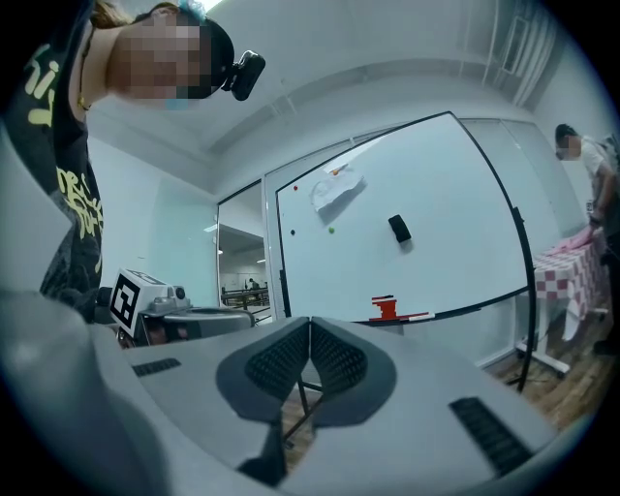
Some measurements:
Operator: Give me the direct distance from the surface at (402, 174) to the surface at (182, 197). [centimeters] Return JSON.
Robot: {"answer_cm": 218.0}
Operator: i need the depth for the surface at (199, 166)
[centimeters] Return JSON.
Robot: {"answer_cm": 181.8}
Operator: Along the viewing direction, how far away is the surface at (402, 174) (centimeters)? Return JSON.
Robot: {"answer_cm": 54.7}
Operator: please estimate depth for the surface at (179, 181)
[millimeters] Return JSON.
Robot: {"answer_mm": 1403}
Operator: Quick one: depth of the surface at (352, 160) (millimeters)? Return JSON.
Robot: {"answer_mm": 694}
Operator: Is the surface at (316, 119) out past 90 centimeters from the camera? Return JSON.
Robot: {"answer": true}
